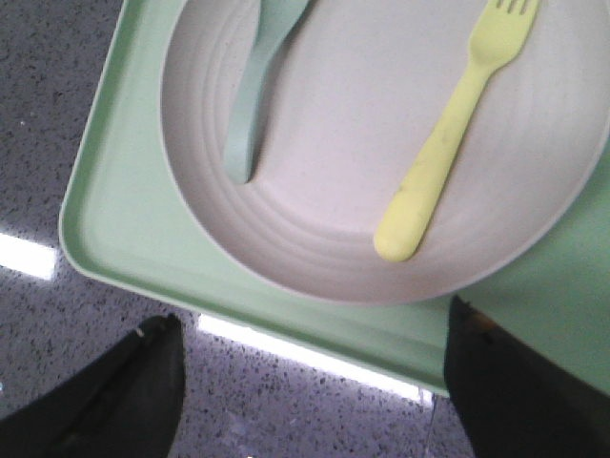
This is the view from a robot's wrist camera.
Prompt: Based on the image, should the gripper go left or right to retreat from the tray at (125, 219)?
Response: Right

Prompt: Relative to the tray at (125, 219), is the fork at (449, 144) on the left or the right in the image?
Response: Right

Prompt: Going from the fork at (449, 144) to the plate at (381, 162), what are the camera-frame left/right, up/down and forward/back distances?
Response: Left by 1.2 in / down by 0.3 in / forward by 0.7 in

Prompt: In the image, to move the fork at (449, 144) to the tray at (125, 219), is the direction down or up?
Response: Down

